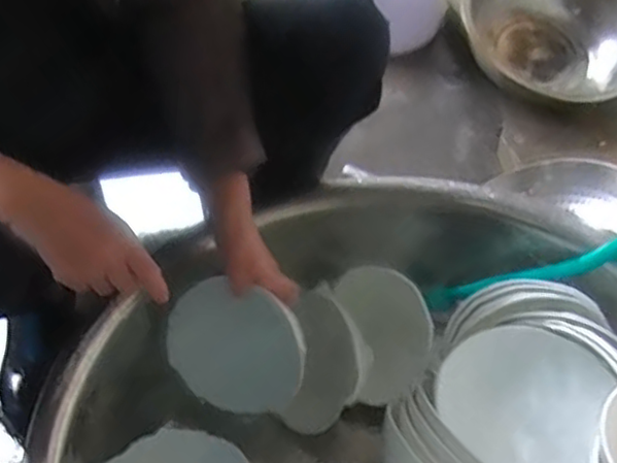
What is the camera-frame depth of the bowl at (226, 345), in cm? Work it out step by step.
Edges: (165, 345), (304, 345)
Real size parallel to the image plane ≈ 16.3 cm
Apparent size = 304 - 165 = 139 px
Focal length ≈ 700 px
Depth = focal length * real size / apparent size = 700 * 16.3 / 139 = 82.1 cm
